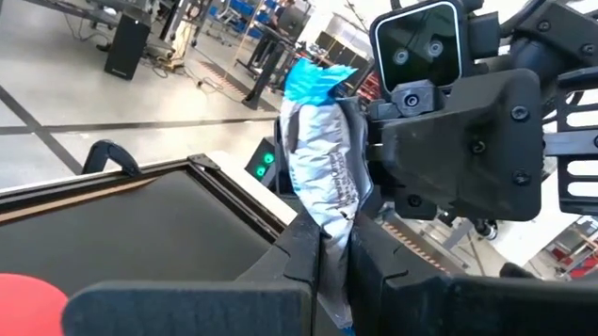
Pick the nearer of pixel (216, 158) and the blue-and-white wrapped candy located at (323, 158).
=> The nearer one is the blue-and-white wrapped candy located at (323, 158).
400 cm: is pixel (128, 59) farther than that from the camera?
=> no
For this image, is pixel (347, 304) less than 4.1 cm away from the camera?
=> no
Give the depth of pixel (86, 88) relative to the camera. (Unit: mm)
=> Roughly 2529 mm.
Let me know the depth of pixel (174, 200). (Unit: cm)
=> I'd estimate 59.0 cm.
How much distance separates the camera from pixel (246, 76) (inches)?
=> Pixel (246, 76) sits about 212.4 in away.
